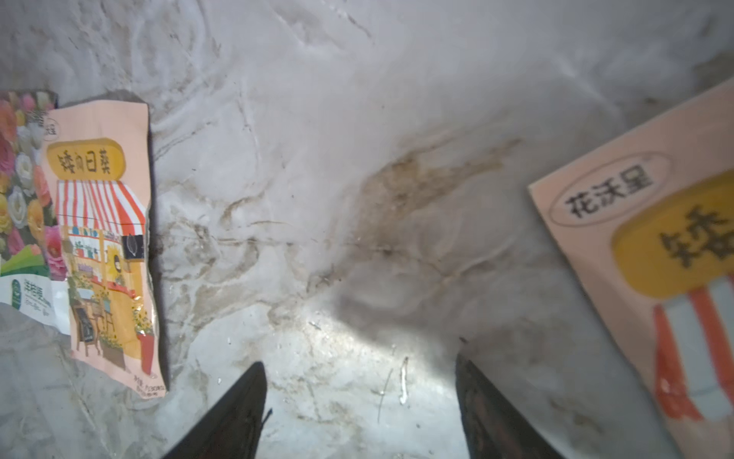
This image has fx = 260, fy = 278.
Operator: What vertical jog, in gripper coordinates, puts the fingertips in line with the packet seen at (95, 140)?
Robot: up 6.3 cm
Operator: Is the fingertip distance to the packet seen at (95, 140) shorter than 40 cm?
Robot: yep
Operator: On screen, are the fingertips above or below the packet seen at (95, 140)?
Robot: below
